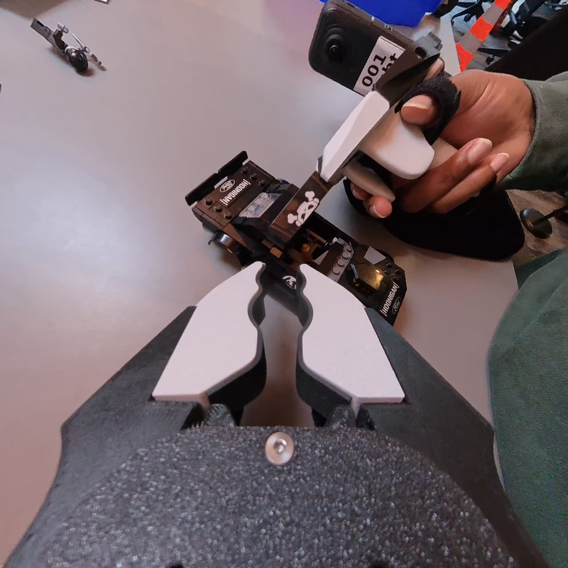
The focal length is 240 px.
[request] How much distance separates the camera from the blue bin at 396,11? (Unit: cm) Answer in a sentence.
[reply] In camera coordinates, the blue bin at 396,11 has a depth of 45.2 cm.
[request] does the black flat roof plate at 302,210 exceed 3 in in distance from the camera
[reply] yes
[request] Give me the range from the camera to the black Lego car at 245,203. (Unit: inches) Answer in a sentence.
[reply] The camera is separated from the black Lego car at 245,203 by 6.4 in.
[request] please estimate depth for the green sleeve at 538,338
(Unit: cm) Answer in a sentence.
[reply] From where the picture was taken, the green sleeve at 538,338 is about 19.0 cm away.
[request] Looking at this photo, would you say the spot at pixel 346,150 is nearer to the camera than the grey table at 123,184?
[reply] yes
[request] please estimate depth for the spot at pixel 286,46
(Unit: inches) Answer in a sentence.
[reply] The estimated depth of the spot at pixel 286,46 from the camera is 12.3 in.
